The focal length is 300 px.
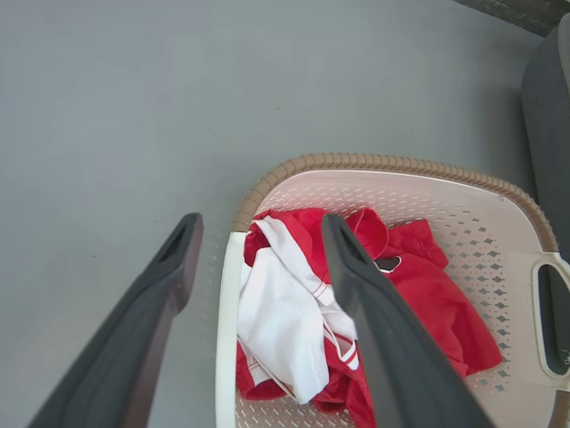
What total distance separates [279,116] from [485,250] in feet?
0.803

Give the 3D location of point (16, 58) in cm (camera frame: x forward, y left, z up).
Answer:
(25.2, 26.1, 15.2)

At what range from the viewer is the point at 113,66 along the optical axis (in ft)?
0.931

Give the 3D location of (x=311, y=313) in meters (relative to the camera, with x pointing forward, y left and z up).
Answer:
(0.253, -0.022, -0.082)

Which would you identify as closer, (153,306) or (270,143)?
(153,306)

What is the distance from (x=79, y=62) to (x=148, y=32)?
78 millimetres

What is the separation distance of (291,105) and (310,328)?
0.237 meters

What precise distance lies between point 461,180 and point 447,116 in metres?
0.200

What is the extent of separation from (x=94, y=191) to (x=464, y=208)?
1.136ft

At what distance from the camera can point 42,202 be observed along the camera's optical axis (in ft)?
0.828

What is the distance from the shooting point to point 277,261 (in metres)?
0.268

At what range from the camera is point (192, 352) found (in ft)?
0.904

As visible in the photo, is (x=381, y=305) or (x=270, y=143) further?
(x=270, y=143)

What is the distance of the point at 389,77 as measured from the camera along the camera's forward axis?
15.50 inches

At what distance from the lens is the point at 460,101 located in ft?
1.412

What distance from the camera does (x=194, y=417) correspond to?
0.268 m

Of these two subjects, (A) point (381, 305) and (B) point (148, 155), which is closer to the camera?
(A) point (381, 305)

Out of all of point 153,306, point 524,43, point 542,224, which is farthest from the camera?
point 524,43

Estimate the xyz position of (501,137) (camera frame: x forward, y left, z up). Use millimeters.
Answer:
(449, -306, 109)

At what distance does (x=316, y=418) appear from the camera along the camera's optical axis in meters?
0.260

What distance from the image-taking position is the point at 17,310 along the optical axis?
0.237 metres

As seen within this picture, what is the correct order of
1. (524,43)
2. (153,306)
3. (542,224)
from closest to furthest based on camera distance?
(153,306) < (542,224) < (524,43)

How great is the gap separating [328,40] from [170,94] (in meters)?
0.206
